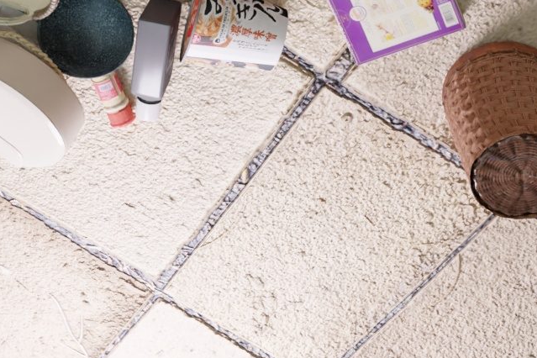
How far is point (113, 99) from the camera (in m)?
1.13
